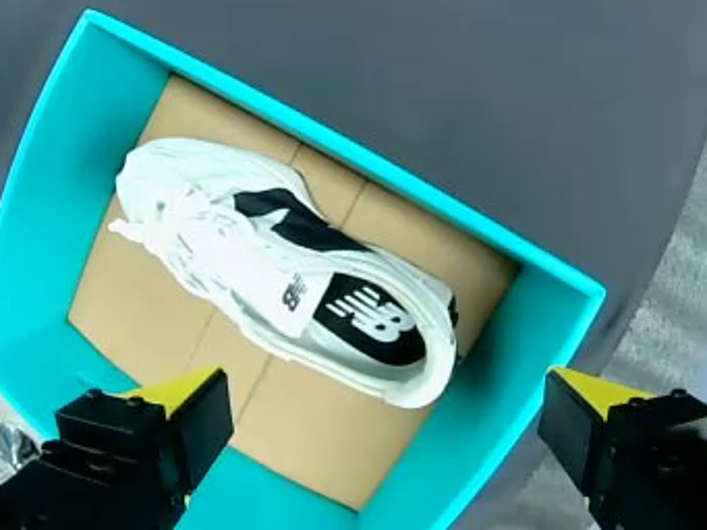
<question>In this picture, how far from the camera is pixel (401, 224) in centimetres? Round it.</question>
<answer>35 cm.</answer>
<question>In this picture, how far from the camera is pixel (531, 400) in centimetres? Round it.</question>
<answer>23 cm.</answer>
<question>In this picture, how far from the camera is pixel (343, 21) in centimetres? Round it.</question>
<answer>34 cm.</answer>
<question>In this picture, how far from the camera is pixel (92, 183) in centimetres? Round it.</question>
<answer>34 cm.</answer>
